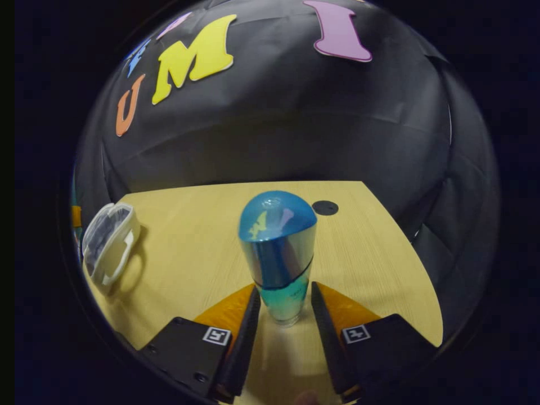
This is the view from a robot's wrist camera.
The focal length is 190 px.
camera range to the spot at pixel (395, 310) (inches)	6
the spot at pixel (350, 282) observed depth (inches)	8
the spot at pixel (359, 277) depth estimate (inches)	9
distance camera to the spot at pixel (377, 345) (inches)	2
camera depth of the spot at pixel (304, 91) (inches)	17
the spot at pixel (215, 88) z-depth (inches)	18
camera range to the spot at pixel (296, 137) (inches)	21
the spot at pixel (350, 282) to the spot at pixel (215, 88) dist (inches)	26
